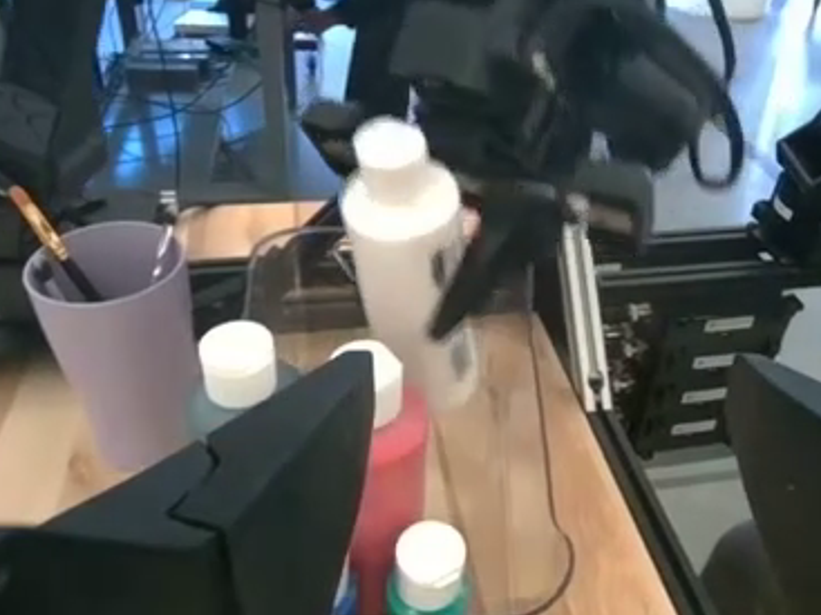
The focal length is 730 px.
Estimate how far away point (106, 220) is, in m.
0.483
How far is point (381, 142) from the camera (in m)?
0.293
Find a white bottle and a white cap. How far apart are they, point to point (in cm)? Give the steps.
White bottle: at (403, 193), depth ≈ 28.8 cm
White cap: at (236, 347), depth ≈ 27.5 cm
Difference across the image ≈ 8.6 cm
Depth difference = 28.8 - 27.5 = 1.3 cm
Straight-line distance = √(difference across the image² + depth difference²) = √(8.6² + 1.3²) = 8.7 cm
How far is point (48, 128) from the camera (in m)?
0.409
